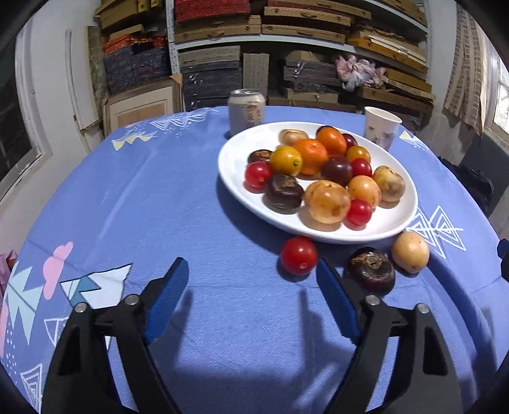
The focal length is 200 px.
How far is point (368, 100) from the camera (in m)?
0.977
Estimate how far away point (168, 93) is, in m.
0.983
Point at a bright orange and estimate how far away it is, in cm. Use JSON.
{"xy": [313, 153], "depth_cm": 21.4}
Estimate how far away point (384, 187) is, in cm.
18.2
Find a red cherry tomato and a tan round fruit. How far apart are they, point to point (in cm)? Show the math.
Red cherry tomato: pixel (299, 256), depth ≈ 13.6 cm
Tan round fruit: pixel (326, 200), depth ≈ 15.5 cm
Gap in the image plane ≈ 5.0 cm
Depth gap = 15.5 - 13.6 = 1.9 cm
Total distance = √(gap in the image plane² + depth gap²) = √(5.0² + 1.9²) = 5.3 cm
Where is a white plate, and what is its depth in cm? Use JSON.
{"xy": [386, 223], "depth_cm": 17.0}
